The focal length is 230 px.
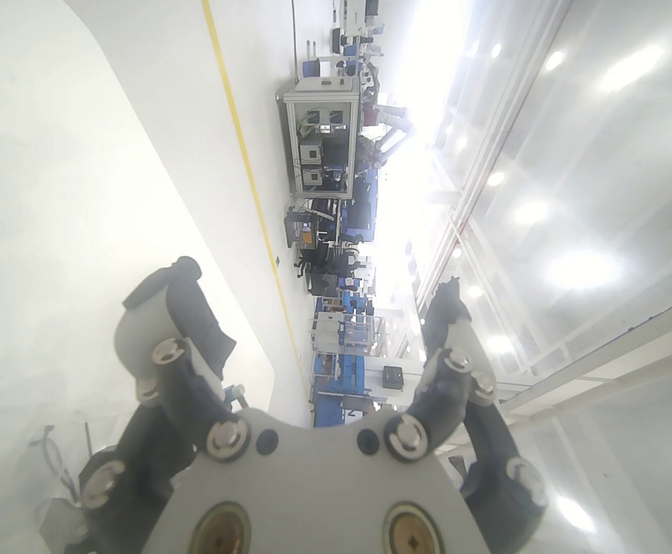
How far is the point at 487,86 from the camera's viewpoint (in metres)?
4.957

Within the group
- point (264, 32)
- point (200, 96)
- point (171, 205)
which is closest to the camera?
point (171, 205)

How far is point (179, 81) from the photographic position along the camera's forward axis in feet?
3.907

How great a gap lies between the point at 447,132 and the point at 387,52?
7.761ft

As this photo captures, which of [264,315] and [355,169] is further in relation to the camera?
[355,169]

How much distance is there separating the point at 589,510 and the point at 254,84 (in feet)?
20.894

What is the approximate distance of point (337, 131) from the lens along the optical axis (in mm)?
2836

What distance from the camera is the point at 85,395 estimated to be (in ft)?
0.876

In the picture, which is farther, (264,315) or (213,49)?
(264,315)

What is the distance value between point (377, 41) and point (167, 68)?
20.846 ft

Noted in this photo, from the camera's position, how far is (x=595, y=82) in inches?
124.10

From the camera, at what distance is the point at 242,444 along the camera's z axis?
62 mm

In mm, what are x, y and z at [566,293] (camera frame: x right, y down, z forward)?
(3633, 274, 3508)

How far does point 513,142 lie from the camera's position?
4529 mm

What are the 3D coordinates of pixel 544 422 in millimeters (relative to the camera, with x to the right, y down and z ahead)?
(3717, 2465, 3937)

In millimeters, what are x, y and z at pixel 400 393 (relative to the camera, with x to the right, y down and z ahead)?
(1699, 2613, 5166)

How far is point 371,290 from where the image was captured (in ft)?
20.917

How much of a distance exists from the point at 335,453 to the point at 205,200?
5.475 ft

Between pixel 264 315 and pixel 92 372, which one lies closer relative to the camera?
pixel 92 372

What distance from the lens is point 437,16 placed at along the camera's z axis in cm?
501.4

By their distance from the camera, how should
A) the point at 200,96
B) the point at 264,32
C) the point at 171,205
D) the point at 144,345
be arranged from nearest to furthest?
the point at 144,345 < the point at 171,205 < the point at 200,96 < the point at 264,32

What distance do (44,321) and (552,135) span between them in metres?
5.796

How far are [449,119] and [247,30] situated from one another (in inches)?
237.25
